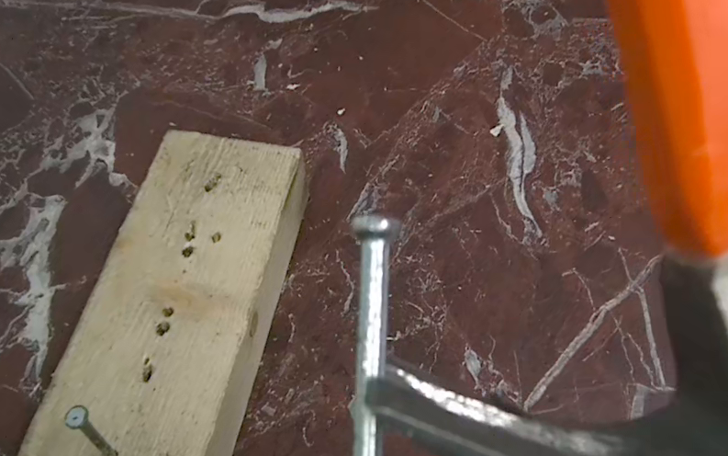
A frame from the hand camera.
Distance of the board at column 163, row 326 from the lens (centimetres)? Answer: Approximately 28.8 cm
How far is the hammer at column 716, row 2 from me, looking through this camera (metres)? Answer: Approximately 0.071 m
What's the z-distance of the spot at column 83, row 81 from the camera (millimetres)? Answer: Approximately 435 mm
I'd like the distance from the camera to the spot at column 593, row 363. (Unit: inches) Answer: Approximately 12.2 in
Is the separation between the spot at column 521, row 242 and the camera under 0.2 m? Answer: No
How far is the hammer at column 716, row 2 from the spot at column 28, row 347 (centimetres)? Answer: Approximately 34.6 cm
